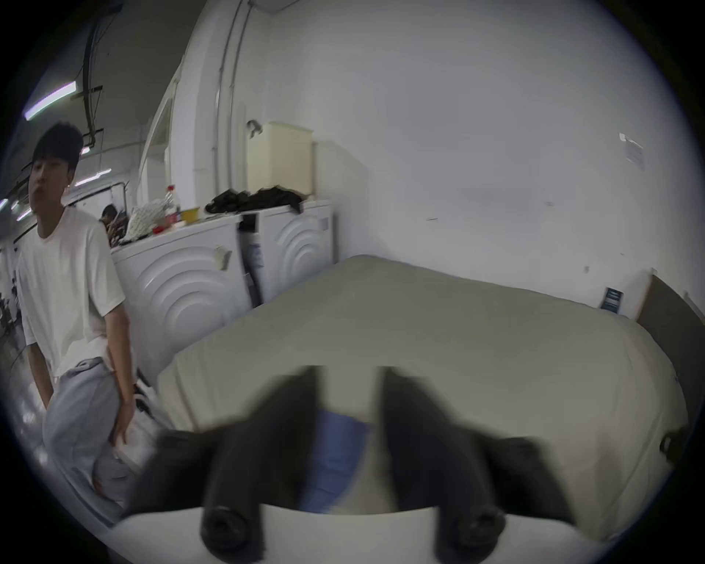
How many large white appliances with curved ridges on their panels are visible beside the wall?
Two

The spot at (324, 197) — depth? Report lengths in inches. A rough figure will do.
Roughly 55in.

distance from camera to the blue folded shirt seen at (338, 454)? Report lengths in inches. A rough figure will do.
Maybe 11in.

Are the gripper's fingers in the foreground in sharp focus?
No, the gripper's fingers appear blurred.

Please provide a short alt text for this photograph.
A wide-angle view from a gripper facing a covered bed, with a person in a white T-shirt standing to the left.

